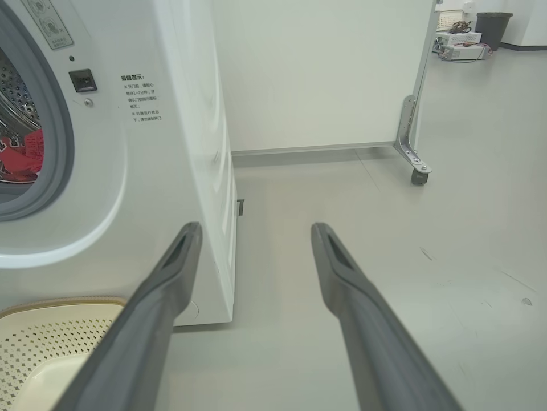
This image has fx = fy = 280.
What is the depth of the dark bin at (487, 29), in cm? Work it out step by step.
Physical span ≈ 22.7 cm
Edge pixels: (475, 28), (504, 32)
Span in the image = sqrt((504 - 475)^2 + (32 - 28)^2) = 29 px
Distance from the camera = focal length * physical span / span in the image = 280 * 22.7 / 29 = 219.2 cm
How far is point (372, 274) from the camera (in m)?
0.608
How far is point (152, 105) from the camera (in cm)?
27.0
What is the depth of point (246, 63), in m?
0.787
